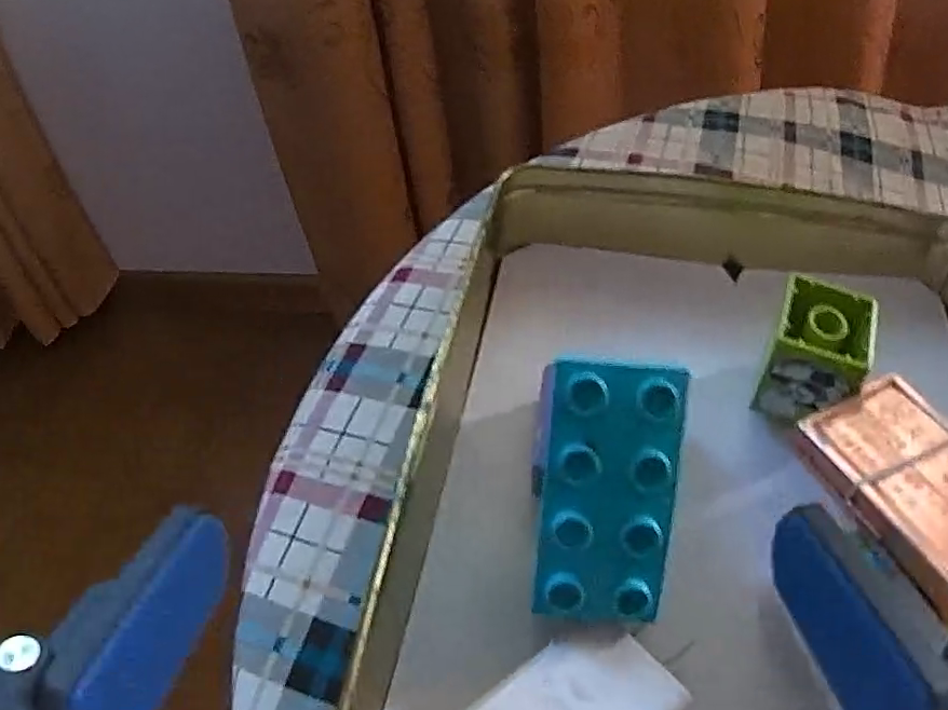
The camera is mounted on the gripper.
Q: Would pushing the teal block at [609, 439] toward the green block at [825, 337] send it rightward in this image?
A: yes
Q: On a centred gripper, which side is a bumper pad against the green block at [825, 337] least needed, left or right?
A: left
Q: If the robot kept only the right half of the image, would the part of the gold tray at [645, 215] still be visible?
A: yes
